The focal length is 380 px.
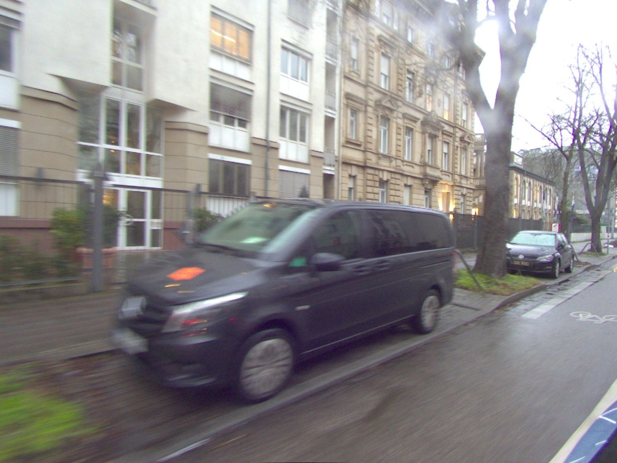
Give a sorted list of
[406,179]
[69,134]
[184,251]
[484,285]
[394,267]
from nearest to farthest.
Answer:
[184,251]
[394,267]
[484,285]
[69,134]
[406,179]

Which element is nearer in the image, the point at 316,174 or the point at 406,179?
the point at 316,174

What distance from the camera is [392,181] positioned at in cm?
2456

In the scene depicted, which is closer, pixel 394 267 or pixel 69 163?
pixel 394 267

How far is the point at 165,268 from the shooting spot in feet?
12.1

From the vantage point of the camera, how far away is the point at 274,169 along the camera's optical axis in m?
17.6

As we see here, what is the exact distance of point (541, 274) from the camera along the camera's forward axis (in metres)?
12.4

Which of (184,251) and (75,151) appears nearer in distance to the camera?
(184,251)

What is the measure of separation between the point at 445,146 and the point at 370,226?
1128 inches

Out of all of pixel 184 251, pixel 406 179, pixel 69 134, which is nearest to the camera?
pixel 184 251

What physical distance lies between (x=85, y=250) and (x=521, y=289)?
29.9 feet

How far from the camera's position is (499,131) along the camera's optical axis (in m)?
9.48

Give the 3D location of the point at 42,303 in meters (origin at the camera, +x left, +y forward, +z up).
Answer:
(4.29, 6.15, -1.11)

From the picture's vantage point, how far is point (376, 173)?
23.4 m

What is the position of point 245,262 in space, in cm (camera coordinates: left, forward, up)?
(57, 348, -28)

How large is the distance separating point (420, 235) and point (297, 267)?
232 centimetres

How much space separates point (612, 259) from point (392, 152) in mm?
12818

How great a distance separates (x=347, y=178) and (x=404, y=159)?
6422 millimetres

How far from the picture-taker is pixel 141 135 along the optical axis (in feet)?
45.5

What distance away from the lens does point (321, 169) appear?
19.9m

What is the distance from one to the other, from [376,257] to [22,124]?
11398 millimetres

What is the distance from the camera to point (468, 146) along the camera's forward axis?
3340 centimetres

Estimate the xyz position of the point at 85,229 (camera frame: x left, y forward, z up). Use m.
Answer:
(4.03, 6.87, 0.03)
